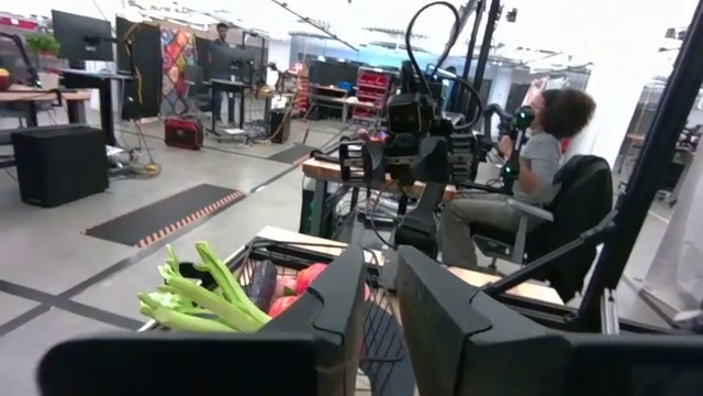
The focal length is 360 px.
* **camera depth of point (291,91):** 223.2 inches
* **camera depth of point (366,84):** 213.6 inches
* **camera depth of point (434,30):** 193.3 inches
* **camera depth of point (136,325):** 68.2 inches
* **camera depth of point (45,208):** 109.9 inches
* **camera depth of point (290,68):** 221.0 inches
